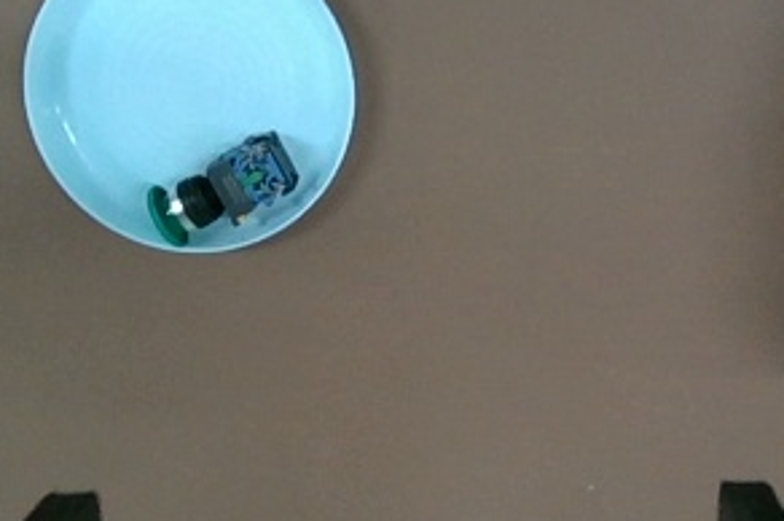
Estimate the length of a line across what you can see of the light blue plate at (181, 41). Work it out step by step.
True size ≈ 18.5 cm
Opposite edges: (25, 89), (353, 89)
Apparent size = 353 - 25 = 328 px
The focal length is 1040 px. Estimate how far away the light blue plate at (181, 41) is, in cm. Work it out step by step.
Depth = focal length × true size / apparent size = 1040 × 18.5 / 328 = 58.7 cm
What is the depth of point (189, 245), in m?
0.588
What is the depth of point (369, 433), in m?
0.636
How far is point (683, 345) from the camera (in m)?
0.623
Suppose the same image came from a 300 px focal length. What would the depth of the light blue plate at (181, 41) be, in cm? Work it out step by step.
Depth = focal length × true size / apparent size = 300 × 18.5 / 328 = 16.9 cm
